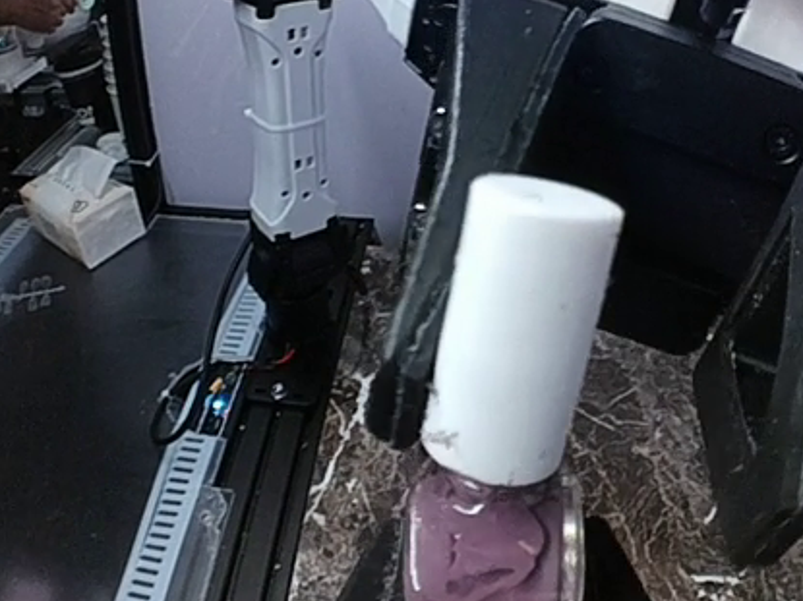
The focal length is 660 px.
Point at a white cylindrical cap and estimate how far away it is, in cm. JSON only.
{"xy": [538, 238], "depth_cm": 5.9}
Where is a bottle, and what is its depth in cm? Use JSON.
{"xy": [496, 518], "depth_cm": 6.9}
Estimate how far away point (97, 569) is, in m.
0.39
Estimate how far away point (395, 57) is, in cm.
72.5
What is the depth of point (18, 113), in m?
1.05
